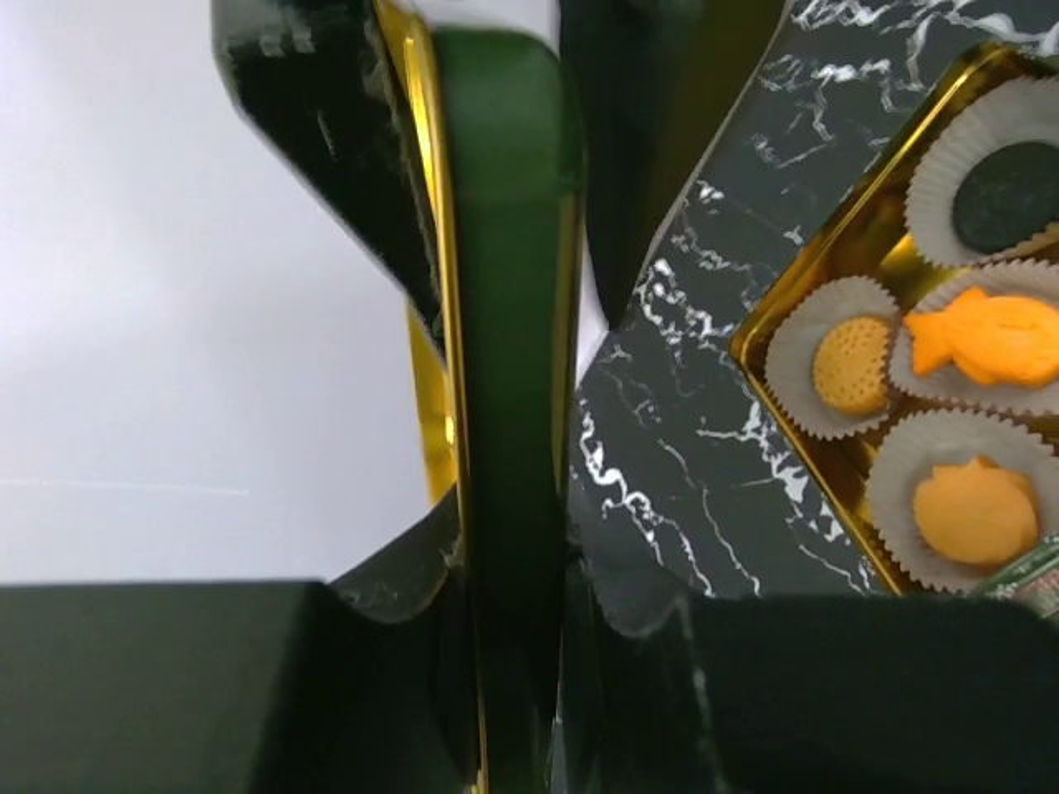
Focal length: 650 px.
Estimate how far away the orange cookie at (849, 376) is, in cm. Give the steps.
Real span ≈ 4.8 cm
Endpoints: (848, 414), (852, 318)
Span in the image = sqrt((852 - 848)^2 + (414 - 318)^2) = 96 px
Distance = focal length * real span / span in the image = 650 * 4.8 / 96 = 32.5 cm
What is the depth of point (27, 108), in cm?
38.5
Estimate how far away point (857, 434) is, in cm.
30.5
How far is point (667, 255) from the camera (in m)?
0.50
